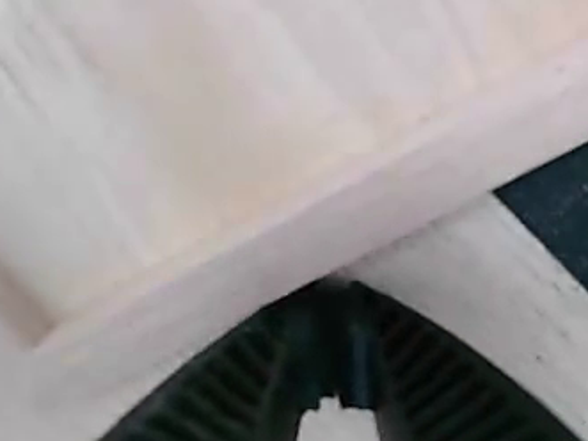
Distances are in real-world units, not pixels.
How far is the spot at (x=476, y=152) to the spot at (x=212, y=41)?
3.8 cm
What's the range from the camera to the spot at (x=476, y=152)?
10.7 cm
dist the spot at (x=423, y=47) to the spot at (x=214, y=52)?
2.7 cm
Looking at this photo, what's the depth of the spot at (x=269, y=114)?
10.9 cm
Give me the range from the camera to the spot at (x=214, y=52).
10.6 cm
